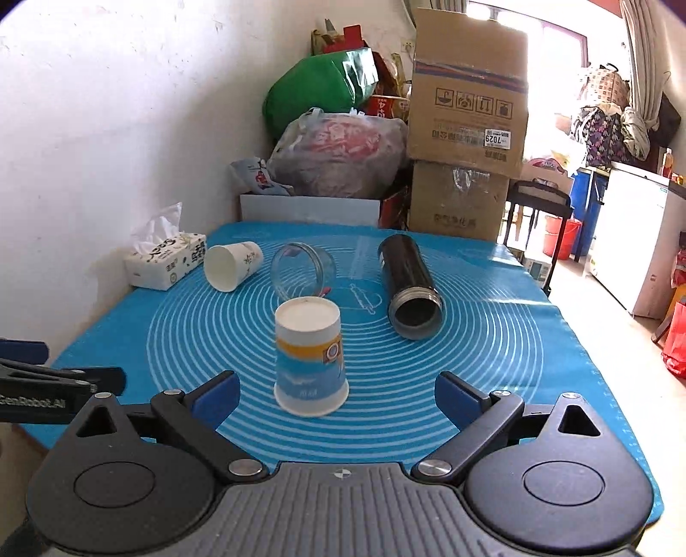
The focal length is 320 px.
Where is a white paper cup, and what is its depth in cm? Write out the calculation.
Pixel: (231, 266)
Endpoints: (231, 243), (236, 287)
Span in the image = √((236 - 231)² + (287 - 243)²) = 44 px
Real span ≈ 6.3 cm
Distance = focal length · real span / span in the image = 320 · 6.3 / 44 = 45.8 cm
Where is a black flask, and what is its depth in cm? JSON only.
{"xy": [409, 285], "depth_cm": 35.6}
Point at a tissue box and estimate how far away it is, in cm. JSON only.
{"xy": [165, 259], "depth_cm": 42.9}
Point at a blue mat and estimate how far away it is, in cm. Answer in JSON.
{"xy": [493, 343], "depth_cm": 36.1}
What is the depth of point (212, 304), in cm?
42.1
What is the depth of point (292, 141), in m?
0.794
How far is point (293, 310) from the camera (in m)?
0.254
